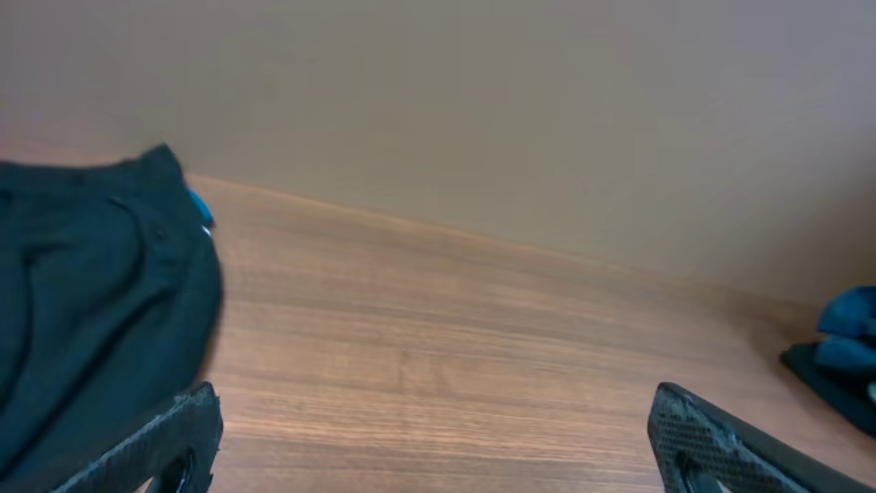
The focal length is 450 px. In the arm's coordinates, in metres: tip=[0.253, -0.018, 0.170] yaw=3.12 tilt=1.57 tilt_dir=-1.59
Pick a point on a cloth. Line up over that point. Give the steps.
Cloth: pixel (111, 280)
Where the gripper would land: below the image
Offset right in the image ≈ -0.201 m
Offset up in the image ≈ 0.206 m
Image right, in the arm's axes = (cos(yaw), sin(yaw)) = (cos(3.12), sin(3.12)) = (-1.000, 0.022)
Image up, in the arm's axes = (-sin(yaw), cos(yaw)) = (-0.022, -1.000)
Move = offset right * image right + offset up * image up = -0.201 * (-1.000, 0.022) + 0.206 * (-0.022, -1.000) = (0.196, -0.210) m
Goal = tip + move = (0.253, -0.018) + (0.196, -0.210) = (0.449, -0.228) m
Length of the move = sqrt(0.196^2 + (-0.210)^2) = 0.287 m
Lined up to begin with (within 0.02 m)? 0.287 >= 0.02, so no
